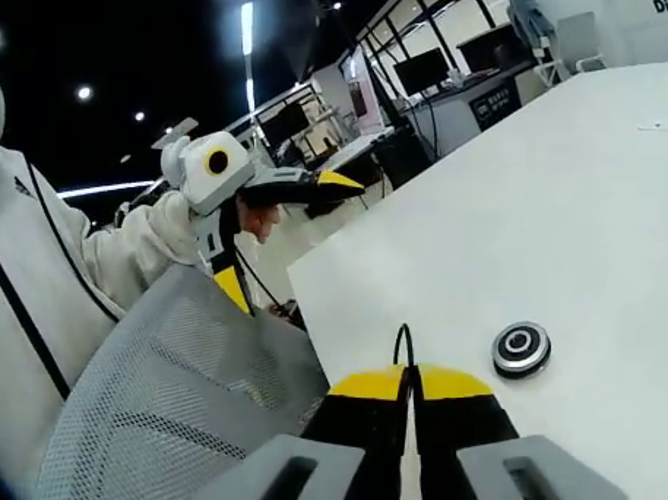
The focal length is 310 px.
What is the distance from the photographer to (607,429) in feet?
0.335

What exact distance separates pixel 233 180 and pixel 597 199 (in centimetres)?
40.3

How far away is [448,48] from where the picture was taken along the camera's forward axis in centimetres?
349.6

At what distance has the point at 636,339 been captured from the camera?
0.125 meters

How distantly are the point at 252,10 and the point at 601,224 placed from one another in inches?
127.01

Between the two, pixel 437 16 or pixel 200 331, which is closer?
pixel 200 331

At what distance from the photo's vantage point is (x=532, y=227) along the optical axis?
0.296m

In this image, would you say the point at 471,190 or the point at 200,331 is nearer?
the point at 200,331

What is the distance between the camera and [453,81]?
207.9 cm

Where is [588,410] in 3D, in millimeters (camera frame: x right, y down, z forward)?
(144, 105, 121)

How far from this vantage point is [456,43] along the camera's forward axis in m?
3.290

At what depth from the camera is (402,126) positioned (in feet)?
2.728

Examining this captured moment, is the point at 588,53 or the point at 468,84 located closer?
the point at 588,53

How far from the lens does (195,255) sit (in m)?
0.356

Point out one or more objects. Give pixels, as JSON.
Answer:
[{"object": "thin black rubber ring", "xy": [404, 342]}]

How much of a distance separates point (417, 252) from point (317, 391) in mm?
222

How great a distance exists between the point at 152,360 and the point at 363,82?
0.847 m

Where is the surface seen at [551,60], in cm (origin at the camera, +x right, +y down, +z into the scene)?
(165.4, -149.8, 164.9)
